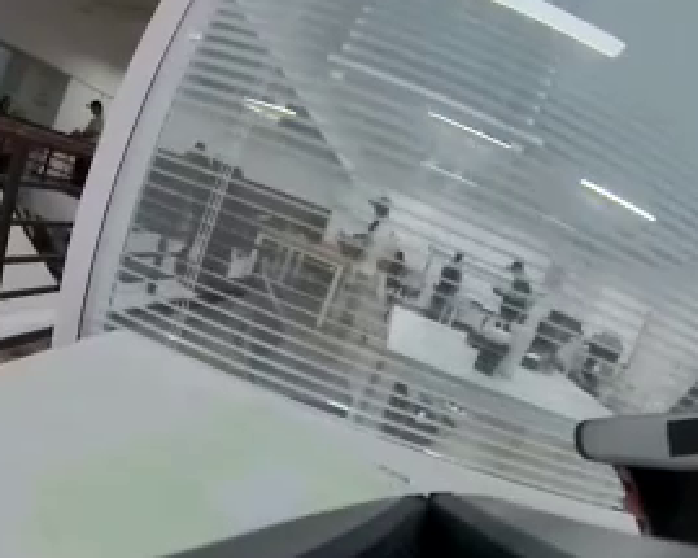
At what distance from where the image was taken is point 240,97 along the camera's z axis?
0.542m

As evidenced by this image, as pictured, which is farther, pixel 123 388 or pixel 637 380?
pixel 637 380

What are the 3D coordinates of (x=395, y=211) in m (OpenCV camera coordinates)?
(0.062, -0.092, 0.522)

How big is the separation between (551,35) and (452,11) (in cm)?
14.6

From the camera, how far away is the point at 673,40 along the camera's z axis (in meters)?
0.435

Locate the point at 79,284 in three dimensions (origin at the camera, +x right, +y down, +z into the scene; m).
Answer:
(-0.421, 0.003, 0.565)

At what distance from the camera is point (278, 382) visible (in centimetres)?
55.3

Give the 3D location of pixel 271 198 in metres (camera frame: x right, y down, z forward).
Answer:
(-0.109, -0.112, 0.546)

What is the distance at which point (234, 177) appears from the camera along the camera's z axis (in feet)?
1.809

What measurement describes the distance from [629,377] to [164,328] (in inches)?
27.57

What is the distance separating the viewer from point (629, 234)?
1.532ft

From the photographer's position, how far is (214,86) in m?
0.545

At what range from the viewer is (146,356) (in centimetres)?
49.6

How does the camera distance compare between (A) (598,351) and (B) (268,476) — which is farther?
(A) (598,351)

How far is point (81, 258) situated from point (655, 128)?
2.887 feet

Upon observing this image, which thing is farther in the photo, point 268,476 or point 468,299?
point 468,299

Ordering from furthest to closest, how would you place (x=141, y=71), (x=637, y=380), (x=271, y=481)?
1. (x=141, y=71)
2. (x=637, y=380)
3. (x=271, y=481)

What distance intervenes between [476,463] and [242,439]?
0.337 meters

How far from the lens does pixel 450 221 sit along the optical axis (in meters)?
0.511

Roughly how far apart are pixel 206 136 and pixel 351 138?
212mm

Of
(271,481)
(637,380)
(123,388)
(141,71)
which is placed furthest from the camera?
(141,71)

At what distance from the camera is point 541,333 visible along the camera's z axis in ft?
1.625

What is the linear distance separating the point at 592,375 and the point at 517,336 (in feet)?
0.436
